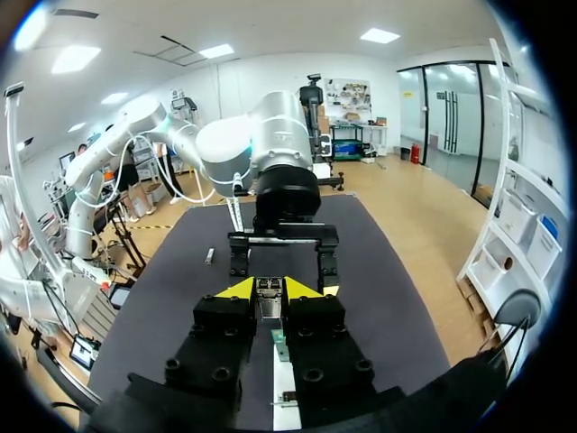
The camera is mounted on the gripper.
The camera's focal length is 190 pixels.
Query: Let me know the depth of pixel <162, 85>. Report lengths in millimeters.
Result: ~3104 mm
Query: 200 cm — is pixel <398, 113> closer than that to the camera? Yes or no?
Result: no
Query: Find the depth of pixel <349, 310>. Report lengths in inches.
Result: ~11.7 in
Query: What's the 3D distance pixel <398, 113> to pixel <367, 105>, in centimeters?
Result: ~89.6 cm
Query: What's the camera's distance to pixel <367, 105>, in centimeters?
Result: ~337.1 cm
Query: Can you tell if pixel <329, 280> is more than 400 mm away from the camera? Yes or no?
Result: no
